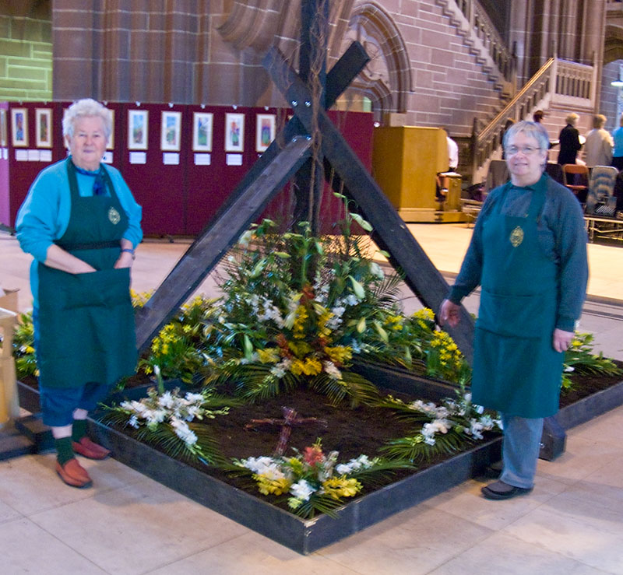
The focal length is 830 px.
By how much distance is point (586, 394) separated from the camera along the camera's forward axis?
4434mm

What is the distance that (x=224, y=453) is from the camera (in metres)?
3.47

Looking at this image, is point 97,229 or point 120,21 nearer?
point 97,229

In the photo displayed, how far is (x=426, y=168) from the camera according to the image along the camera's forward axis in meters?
14.1

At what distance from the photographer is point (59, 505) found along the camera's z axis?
3121 mm

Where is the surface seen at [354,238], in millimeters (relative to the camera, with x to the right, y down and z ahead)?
(252, -286, 4820)

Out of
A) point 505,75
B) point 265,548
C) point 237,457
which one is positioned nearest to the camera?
point 265,548

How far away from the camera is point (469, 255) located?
3.50 m

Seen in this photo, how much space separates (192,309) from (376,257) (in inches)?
182

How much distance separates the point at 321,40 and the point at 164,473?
2.46 metres

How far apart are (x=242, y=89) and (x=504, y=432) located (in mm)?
8770

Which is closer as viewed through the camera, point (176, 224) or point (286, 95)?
point (286, 95)

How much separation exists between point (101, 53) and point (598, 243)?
761cm

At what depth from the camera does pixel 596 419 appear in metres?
4.36

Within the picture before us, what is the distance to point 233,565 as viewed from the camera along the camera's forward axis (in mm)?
2693

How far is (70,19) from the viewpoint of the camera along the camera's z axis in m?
11.2

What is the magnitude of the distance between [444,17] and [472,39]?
1065 millimetres

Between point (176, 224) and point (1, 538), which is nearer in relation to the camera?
point (1, 538)

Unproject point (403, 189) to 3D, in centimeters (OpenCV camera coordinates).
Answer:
(154, -166, 1395)

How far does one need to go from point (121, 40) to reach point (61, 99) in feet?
3.85

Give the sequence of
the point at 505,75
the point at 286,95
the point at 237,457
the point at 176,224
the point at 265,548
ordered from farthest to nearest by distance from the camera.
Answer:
the point at 505,75 > the point at 176,224 > the point at 286,95 > the point at 237,457 > the point at 265,548

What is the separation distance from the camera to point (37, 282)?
3201 mm

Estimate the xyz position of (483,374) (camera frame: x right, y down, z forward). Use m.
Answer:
(0.70, 0.35, 3.35)
